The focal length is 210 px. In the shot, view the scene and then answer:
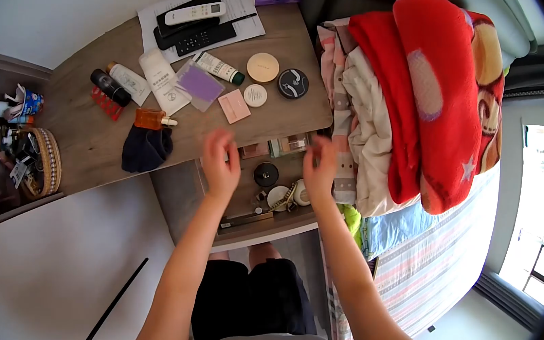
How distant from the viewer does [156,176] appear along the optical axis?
3.946 ft

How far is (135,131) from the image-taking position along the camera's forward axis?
40.5cm

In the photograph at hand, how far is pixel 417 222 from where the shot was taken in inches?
28.46

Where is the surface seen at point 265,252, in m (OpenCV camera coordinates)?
(-0.024, 0.325, 0.777)

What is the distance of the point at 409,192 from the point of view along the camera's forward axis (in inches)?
15.12

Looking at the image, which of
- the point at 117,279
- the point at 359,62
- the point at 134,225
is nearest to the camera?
the point at 359,62

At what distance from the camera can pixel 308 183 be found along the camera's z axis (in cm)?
40.8

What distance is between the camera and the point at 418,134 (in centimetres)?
32.9

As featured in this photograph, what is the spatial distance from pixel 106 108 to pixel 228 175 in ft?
1.247

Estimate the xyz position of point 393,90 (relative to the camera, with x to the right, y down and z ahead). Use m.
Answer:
(0.214, -0.135, 0.300)

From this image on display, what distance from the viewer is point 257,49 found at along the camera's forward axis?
1.423ft

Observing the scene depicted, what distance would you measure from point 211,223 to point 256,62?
34.2 cm

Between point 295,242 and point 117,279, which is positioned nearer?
point 117,279

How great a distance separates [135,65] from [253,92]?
1.028 feet

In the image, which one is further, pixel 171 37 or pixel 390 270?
pixel 390 270

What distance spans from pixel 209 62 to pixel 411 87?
1.390 feet

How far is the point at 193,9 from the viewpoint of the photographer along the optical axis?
1.165 ft

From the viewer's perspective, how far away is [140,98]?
1.344ft

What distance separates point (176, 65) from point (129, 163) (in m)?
0.258

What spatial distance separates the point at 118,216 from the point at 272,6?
932mm

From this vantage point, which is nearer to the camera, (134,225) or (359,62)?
(359,62)

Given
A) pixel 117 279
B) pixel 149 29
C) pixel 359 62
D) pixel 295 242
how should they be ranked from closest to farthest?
1. pixel 359 62
2. pixel 149 29
3. pixel 117 279
4. pixel 295 242

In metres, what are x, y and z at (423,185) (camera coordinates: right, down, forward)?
(0.327, 0.035, 0.364)
